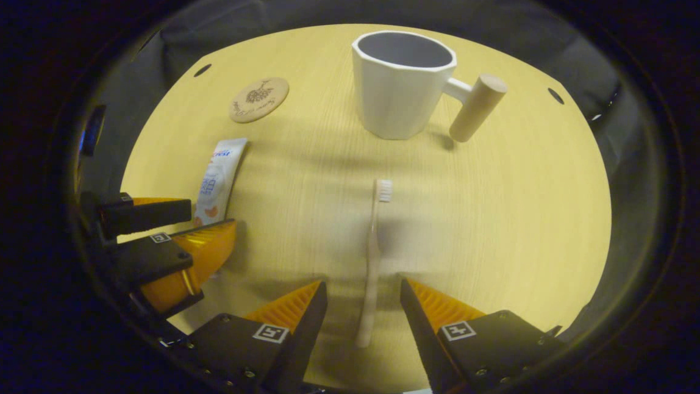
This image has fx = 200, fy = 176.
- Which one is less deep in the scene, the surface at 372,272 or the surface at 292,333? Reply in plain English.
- Looks like the surface at 292,333.
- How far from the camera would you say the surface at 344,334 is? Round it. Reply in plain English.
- Approximately 14 cm.
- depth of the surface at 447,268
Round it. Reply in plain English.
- Looks like 15 cm.
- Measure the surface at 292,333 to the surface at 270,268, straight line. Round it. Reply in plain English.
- Straight line: 11 cm.
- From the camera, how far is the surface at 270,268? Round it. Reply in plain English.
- 17 cm.
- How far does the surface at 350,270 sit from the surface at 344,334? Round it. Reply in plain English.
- It comes to 8 cm.
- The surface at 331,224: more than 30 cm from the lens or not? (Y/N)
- N
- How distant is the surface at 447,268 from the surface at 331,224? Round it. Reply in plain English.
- I get 12 cm.
